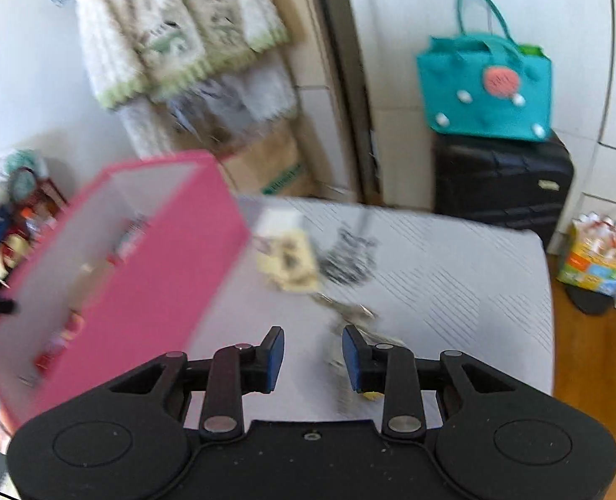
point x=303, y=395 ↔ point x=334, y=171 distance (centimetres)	113
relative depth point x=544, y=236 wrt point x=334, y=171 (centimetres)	-60
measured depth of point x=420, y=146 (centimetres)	88
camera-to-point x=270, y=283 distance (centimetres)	30
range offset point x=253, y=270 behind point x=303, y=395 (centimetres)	10
